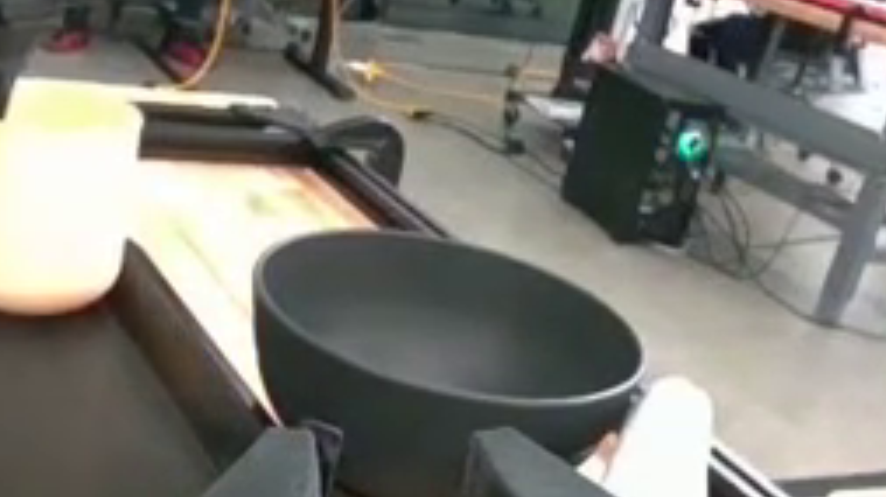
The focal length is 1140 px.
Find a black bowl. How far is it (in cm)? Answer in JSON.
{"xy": [428, 341], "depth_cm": 49.8}
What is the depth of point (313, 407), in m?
0.402
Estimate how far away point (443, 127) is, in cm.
463.7
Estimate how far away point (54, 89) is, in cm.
55.0
